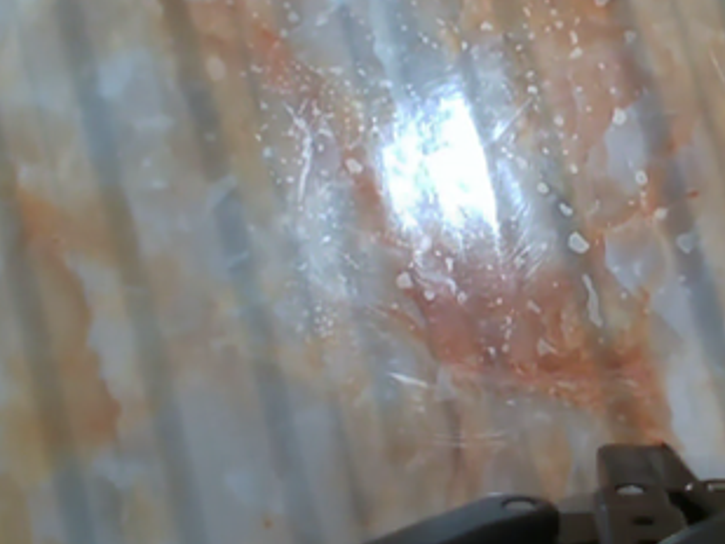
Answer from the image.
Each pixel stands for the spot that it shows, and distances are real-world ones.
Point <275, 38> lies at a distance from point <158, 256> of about 4.1 in.
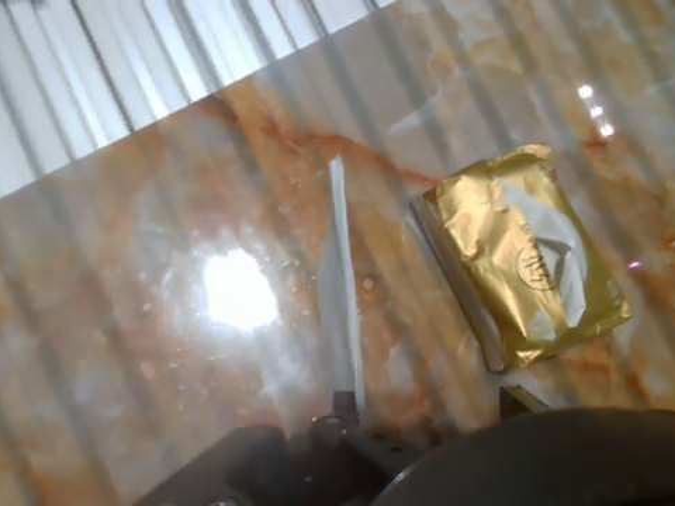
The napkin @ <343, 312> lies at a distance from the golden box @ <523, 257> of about 5.1 in.
